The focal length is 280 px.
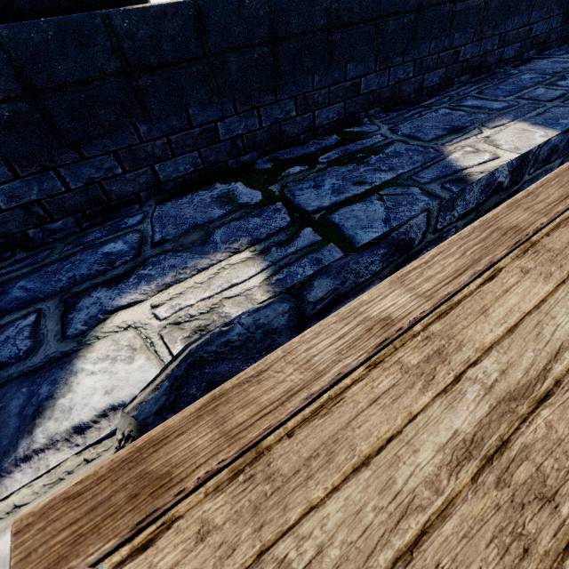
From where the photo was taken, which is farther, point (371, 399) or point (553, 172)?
point (553, 172)

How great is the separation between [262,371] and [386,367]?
430 millimetres

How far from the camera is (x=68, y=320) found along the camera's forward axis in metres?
1.34

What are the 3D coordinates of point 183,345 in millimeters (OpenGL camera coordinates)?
(-410, -248, -1157)

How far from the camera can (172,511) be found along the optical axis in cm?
77

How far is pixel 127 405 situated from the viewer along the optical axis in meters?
1.01

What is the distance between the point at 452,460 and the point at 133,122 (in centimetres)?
237

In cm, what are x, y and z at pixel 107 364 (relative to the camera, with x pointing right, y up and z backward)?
(-71, -32, -114)

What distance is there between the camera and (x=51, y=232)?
6.37 feet

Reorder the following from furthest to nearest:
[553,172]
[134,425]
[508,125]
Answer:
1. [508,125]
2. [553,172]
3. [134,425]

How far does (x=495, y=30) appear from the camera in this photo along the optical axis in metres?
3.27

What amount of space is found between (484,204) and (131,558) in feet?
8.61

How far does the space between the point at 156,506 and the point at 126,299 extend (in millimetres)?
935

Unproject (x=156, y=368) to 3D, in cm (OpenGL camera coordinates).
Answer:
(-49, -32, -109)

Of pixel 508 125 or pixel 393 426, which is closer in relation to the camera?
pixel 393 426

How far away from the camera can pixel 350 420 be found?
0.88 meters

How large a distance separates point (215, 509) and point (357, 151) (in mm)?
2447

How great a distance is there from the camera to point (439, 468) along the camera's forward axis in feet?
2.51

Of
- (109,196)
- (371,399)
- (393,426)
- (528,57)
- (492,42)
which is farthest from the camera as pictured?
(528,57)

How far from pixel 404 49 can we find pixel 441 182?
6.02 ft

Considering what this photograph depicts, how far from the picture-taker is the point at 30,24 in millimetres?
1422

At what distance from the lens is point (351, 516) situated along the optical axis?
28.3 inches

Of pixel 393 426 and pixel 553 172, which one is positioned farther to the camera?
pixel 553 172
